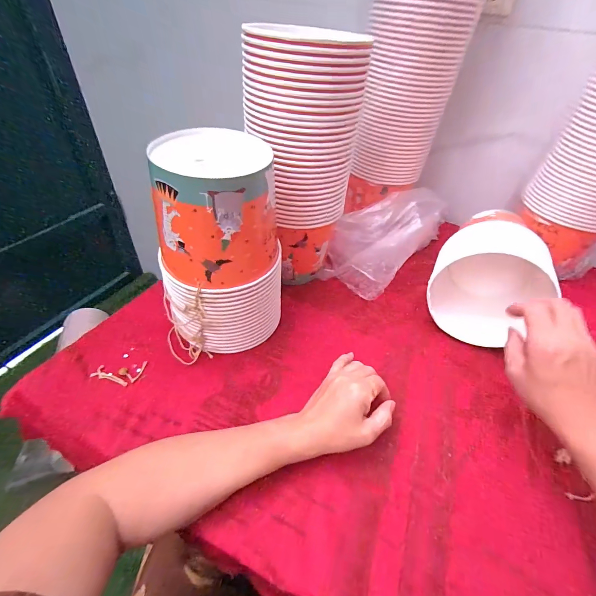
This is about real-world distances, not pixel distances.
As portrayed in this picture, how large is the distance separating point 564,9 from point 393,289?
1.835 feet

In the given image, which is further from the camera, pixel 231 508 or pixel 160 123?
pixel 160 123

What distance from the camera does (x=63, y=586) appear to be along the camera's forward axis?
0.230m

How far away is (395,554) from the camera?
308 mm

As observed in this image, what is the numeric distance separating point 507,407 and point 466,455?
0.101m

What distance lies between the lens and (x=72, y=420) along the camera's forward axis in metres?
0.370

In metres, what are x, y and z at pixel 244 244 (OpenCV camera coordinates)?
(-0.061, -0.060, 0.350)

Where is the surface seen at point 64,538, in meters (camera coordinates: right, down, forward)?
(-0.183, 0.189, 0.242)

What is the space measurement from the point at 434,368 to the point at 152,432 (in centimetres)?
39.8

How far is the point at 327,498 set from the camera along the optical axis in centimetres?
34.1

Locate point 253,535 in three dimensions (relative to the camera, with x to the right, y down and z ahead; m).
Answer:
(-0.045, 0.239, 0.312)

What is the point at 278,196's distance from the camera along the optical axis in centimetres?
45.4

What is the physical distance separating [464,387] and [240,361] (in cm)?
32.9

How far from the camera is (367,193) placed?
0.672 m

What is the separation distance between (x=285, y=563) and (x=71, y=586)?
0.178 meters

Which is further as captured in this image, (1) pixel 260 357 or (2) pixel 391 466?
(1) pixel 260 357

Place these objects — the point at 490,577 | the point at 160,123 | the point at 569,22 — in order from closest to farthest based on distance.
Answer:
1. the point at 490,577
2. the point at 160,123
3. the point at 569,22

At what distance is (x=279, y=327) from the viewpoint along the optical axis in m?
0.505

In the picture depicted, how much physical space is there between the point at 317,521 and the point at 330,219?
16.36 inches

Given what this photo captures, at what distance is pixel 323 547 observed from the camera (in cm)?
31.3

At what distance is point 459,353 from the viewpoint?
0.488 meters

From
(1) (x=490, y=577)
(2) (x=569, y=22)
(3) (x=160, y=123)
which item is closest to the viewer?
(1) (x=490, y=577)

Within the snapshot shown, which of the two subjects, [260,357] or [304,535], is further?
[260,357]
